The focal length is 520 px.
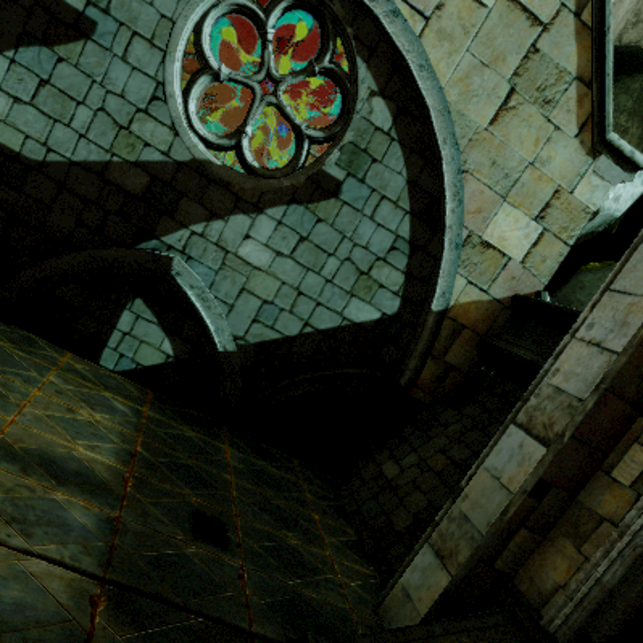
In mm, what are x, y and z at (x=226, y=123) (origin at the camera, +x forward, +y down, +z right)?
(24633, -9111, -4603)

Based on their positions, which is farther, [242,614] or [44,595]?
[242,614]

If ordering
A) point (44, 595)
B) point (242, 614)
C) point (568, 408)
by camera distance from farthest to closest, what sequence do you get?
point (568, 408), point (242, 614), point (44, 595)

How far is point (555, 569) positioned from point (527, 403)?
1662 millimetres

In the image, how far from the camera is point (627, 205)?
15.0 meters

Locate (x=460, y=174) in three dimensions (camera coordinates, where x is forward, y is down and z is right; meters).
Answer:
(8.86, -2.30, 2.15)

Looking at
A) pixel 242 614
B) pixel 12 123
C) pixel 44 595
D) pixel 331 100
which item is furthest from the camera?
pixel 331 100

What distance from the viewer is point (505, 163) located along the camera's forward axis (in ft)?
29.6

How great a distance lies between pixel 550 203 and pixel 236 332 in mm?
5698

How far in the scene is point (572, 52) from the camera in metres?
8.89

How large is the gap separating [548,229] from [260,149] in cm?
1844

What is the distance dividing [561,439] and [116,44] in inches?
296

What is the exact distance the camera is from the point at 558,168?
9.26 metres

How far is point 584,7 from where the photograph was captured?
8.78 m

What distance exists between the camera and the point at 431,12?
824 centimetres

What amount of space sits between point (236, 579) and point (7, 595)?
227 cm

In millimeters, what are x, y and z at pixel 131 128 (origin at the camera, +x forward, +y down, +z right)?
(7598, -2810, -2839)

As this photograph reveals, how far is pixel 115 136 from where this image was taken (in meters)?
7.58

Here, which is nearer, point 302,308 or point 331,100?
point 302,308

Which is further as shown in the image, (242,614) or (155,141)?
(155,141)

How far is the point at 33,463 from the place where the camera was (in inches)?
189

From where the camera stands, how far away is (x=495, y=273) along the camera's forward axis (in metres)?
9.41

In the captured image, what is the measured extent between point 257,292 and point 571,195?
18.1 ft
